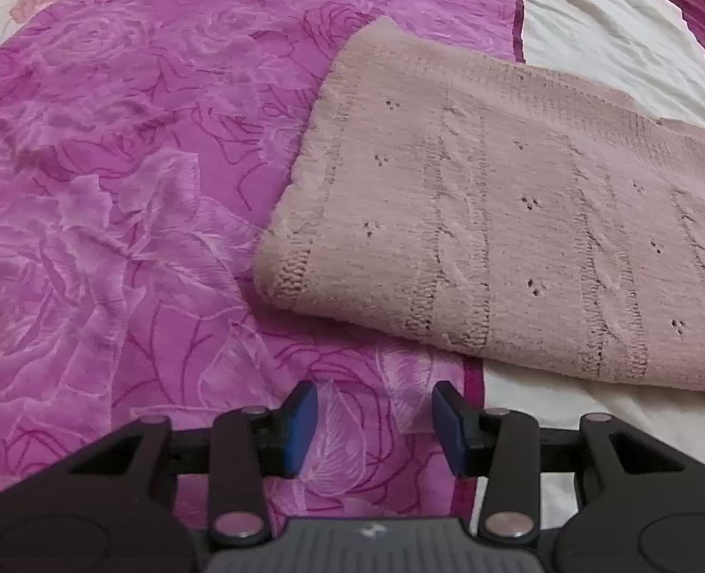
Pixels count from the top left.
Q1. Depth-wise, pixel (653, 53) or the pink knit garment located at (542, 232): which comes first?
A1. the pink knit garment located at (542, 232)

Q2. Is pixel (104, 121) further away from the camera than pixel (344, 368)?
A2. yes

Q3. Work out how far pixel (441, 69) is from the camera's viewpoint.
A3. 10.5 in

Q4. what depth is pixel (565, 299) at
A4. 7.1 in

